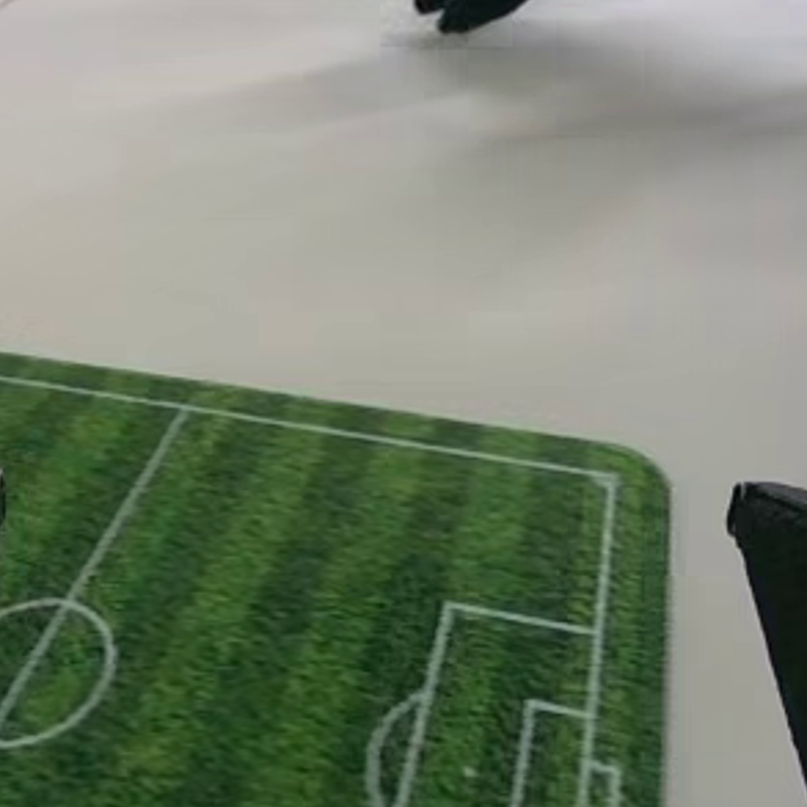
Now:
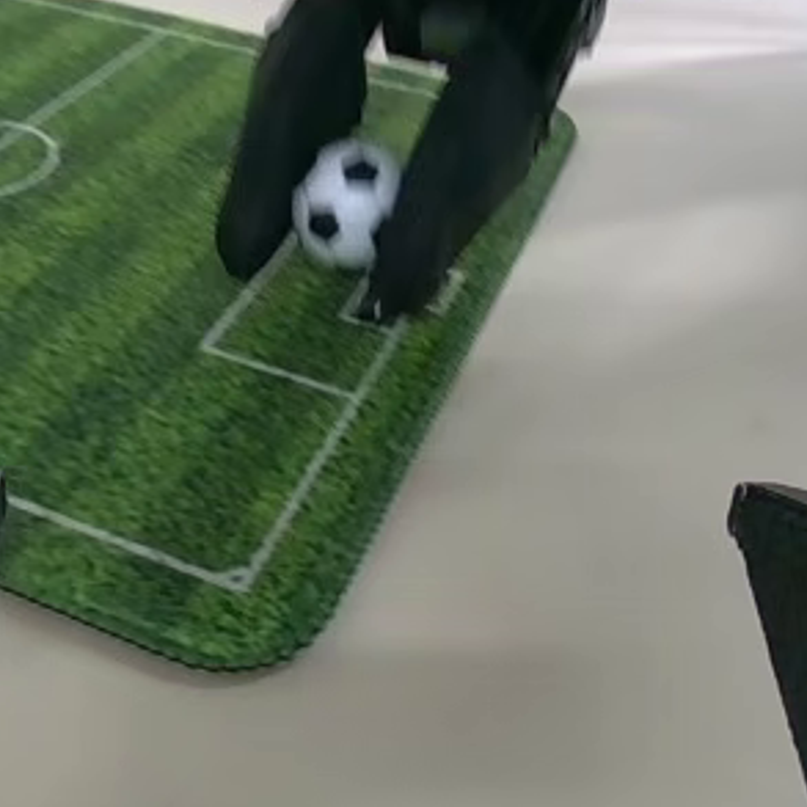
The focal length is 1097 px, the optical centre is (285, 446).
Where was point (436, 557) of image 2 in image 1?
out of view
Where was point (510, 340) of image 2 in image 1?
out of view
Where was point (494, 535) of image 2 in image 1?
out of view
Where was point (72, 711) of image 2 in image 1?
out of view
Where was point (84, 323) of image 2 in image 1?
out of view
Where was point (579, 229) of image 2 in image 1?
[716, 648]
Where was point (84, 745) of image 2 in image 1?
out of view
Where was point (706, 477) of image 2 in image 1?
out of view
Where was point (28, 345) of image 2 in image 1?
out of view
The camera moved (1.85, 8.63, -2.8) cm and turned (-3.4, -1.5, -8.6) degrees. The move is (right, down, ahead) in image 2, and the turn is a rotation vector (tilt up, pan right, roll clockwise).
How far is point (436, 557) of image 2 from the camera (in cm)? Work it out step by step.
In image 1: out of view, so can't triangulate
Estimated depth ≈ 16.0 cm
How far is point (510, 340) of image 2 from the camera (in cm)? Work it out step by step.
In image 1: out of view, so can't triangulate
Estimated depth ≈ 20.4 cm
